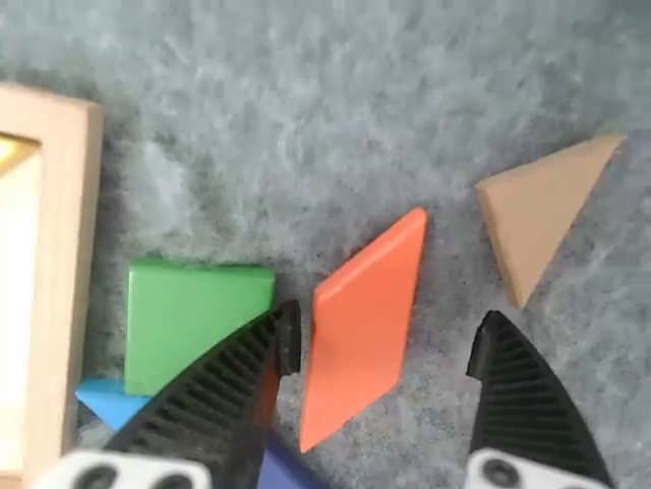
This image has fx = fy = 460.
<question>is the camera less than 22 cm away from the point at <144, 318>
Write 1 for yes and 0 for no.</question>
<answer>1</answer>
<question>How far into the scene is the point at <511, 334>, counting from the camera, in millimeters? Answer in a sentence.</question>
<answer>From where the picture was taken, the point at <511, 334> is about 106 mm away.</answer>
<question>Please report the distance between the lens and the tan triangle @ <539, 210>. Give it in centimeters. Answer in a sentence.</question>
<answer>Measured from the camera, the tan triangle @ <539, 210> is 11.1 cm away.</answer>
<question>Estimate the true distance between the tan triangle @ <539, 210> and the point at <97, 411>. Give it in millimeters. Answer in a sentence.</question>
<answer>A straight line from the tan triangle @ <539, 210> to the point at <97, 411> would be 122 mm long.</answer>
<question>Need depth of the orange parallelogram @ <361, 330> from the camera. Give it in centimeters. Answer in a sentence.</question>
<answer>From the lens, the orange parallelogram @ <361, 330> is about 11.4 cm away.</answer>
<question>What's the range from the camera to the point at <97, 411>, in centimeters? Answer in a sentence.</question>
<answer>Along the camera's viewing axis, the point at <97, 411> is 12.0 cm out.</answer>
